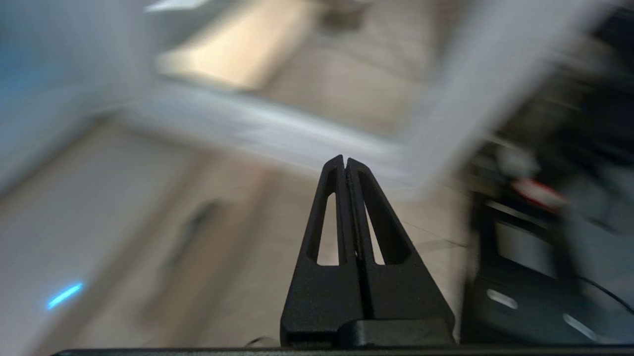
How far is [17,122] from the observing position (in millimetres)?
328

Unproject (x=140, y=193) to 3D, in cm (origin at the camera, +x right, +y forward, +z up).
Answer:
(-20.1, 36.5, -1.2)

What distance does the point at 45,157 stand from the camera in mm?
348

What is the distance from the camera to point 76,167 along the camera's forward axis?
36.3 centimetres

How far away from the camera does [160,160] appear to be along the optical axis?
396mm

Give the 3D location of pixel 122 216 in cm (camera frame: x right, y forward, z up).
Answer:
(-20.9, 34.4, -3.7)

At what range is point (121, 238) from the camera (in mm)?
332

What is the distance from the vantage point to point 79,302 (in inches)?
11.52

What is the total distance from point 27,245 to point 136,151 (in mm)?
145

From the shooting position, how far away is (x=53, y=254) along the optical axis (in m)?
0.306

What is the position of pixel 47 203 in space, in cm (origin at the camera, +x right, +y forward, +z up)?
(-28.0, 33.2, -2.2)

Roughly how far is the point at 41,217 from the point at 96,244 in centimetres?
6.3

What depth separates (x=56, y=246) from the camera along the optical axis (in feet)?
1.020

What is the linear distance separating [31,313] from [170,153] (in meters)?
0.208

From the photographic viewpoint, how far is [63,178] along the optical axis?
35.1 centimetres
